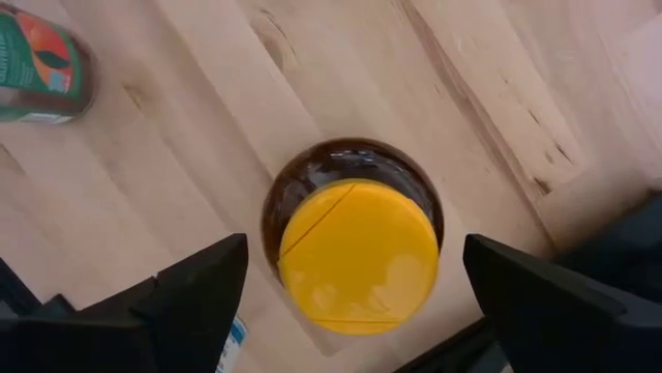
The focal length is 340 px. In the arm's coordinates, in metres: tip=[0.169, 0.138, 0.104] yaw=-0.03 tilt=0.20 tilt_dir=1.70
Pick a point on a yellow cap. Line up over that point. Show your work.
Yellow cap: at (357, 254)
Spot straight below the gripper: (360, 246)
Error right in the image ~ -0.001 m
Error up in the image ~ 0.001 m
Image right, in the arm's axes = (cos(yaw), sin(yaw)) = (cos(-0.03), sin(-0.03)) = (1.000, -0.030)
Image up, in the arm's axes = (-sin(yaw), cos(yaw)) = (0.030, 1.000)
Move = error right * image right + error up * image up = -0.001 * (1.000, -0.030) + 0.001 * (0.030, 1.000) = (-0.001, 0.001) m
Goal = tip + move = (0.169, 0.138) + (-0.001, 0.001) = (0.168, 0.139) m
Distance to move = sqrt((-0.001)**2 + 0.001**2) = 0.001 m
Lined up already (within 0.02 m)? 0.001 < 0.02, so yes
